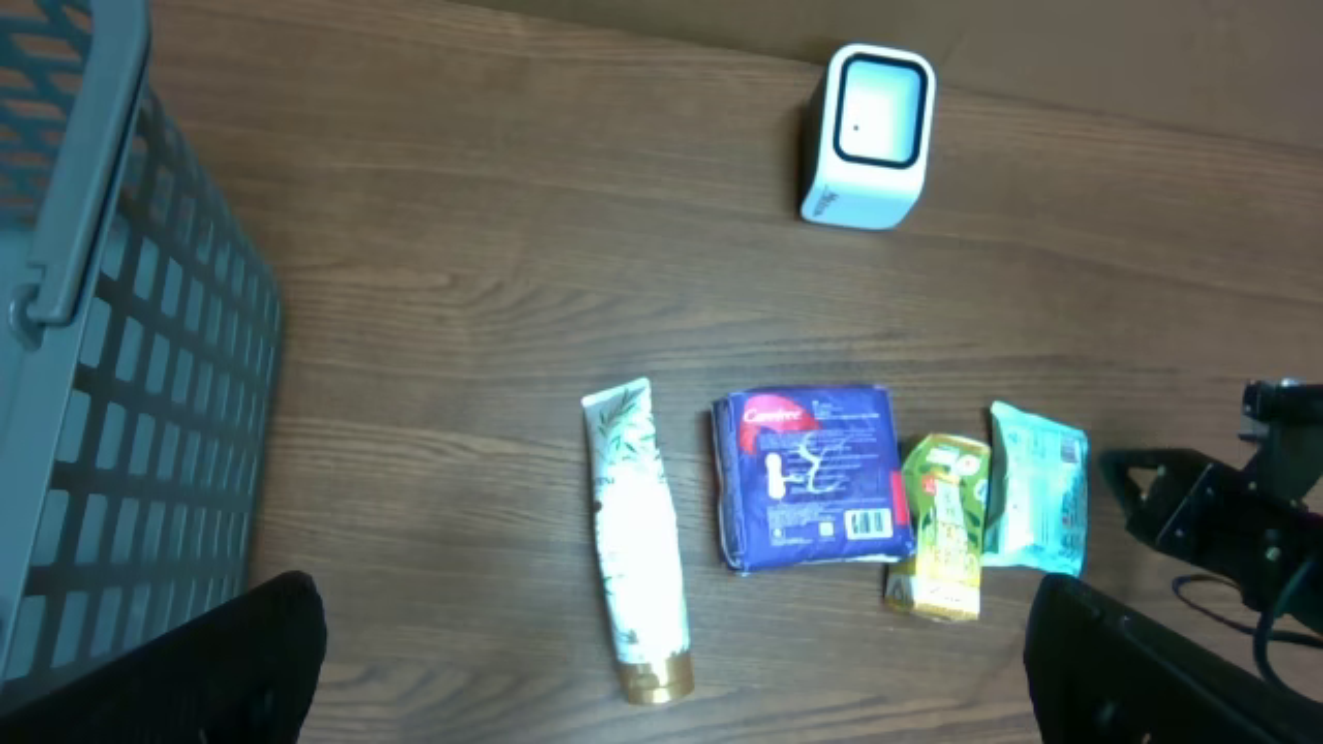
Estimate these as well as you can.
Who is nearer to the camera, the pale green tissue packet or the basket?
Answer:
basket
Work out how long the pale green tissue packet is. Give it in inches. Leave out the unit.
Answer:
4.8
